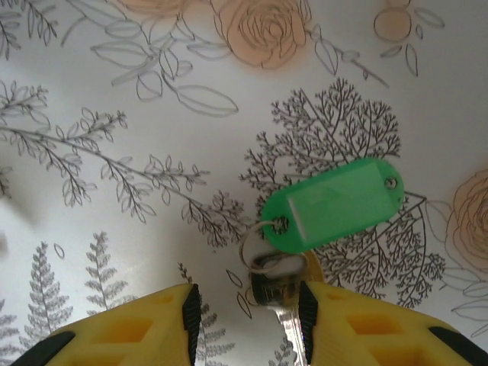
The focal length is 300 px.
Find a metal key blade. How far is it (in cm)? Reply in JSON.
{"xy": [288, 319], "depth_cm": 10.4}
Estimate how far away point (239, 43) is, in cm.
9.6
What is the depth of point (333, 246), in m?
0.10
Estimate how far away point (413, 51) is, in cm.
9.9
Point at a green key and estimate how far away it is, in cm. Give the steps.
Position in the image: (328, 207)
Opposite edges: (264, 231), (401, 179)
Size in the image = √((401 - 264)² + (231 - 179)²) = 147 px
True size ≈ 5.0 cm
Depth = focal length × true size / size in the image = 300 × 5.0 / 147 = 10.2 cm
